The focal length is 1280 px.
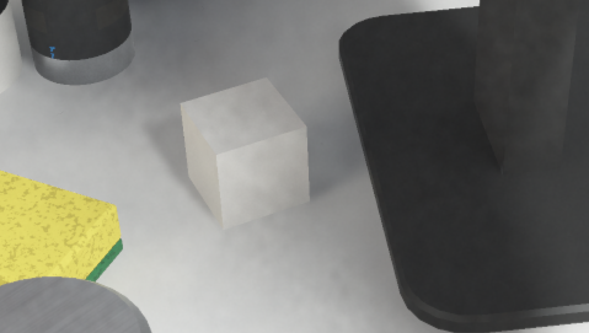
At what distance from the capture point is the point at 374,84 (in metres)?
0.61

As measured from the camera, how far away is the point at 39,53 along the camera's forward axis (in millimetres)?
630

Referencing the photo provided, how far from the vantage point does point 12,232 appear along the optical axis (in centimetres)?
50.9

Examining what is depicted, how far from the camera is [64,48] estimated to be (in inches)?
24.42

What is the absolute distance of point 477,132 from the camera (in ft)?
1.88

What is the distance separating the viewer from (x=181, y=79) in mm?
634

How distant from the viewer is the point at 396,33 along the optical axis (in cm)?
64.0

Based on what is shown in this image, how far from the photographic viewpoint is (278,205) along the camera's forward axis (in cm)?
55.0

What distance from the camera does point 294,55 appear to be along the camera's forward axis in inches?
25.44
